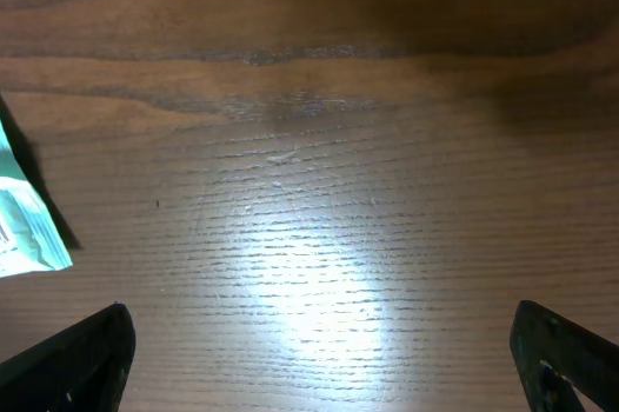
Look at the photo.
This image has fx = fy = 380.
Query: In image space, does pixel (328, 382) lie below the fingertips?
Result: yes
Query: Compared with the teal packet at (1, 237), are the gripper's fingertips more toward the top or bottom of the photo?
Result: bottom
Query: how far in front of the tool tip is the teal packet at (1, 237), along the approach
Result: about 73 mm
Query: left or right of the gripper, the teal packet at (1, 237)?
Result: left
